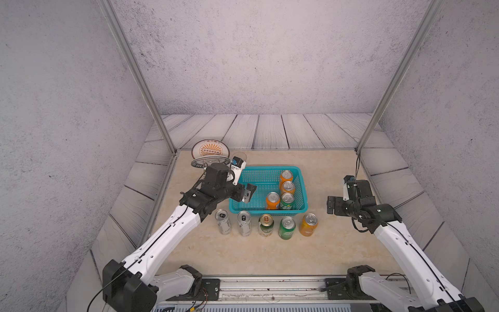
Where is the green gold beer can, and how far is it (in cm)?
(266, 221), 81.2 cm
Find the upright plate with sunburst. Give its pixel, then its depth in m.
(202, 147), 1.034 m
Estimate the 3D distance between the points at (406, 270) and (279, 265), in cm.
47.0
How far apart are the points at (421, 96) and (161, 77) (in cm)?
113.5
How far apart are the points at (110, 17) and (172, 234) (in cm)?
83.2
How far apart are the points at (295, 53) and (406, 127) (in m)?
0.594
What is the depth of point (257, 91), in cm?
97.9
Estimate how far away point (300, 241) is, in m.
0.873
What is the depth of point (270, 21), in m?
0.767
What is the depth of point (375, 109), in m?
1.050
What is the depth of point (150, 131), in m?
1.018
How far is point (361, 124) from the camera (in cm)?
113.3
